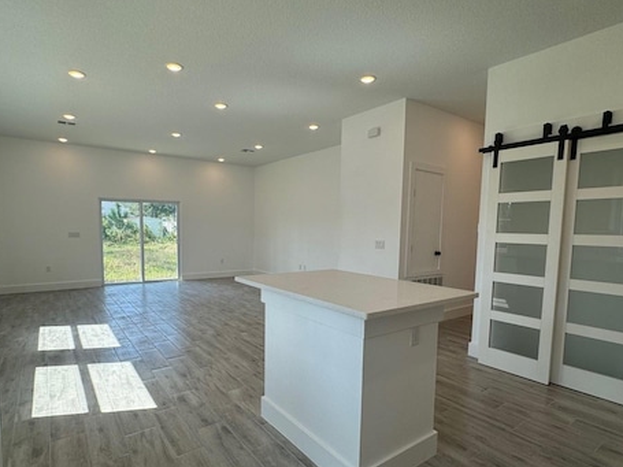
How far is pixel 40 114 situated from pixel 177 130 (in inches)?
75.3

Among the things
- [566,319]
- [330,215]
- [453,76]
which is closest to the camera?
[566,319]

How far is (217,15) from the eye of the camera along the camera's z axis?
277cm

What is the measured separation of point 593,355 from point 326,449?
254 cm

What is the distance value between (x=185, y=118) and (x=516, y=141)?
4.24m

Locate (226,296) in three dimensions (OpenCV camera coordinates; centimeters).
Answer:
(-162, 121, 657)

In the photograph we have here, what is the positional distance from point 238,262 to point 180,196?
7.39 ft

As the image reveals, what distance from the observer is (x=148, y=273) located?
7.88 m

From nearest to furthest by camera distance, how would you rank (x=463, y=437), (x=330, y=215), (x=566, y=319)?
1. (x=463, y=437)
2. (x=566, y=319)
3. (x=330, y=215)

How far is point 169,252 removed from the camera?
8.23m

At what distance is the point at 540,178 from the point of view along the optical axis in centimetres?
344

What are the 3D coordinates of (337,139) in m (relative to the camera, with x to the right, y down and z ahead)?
(0.43, -1.68, 6.72)

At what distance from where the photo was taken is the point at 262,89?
4.27m

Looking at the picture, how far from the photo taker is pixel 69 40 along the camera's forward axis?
10.0 ft

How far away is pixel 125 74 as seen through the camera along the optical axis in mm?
3748

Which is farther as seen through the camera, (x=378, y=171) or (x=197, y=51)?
(x=378, y=171)

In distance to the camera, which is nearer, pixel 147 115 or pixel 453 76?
pixel 453 76

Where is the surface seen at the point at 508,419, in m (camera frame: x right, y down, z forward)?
(1.40, 1.34, 2.58)

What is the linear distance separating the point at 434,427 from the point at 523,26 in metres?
3.09

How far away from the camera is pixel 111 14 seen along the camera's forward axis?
271cm

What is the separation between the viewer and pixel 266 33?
3.05m

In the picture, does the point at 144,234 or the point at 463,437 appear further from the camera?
the point at 144,234

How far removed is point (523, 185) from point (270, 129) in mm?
3840
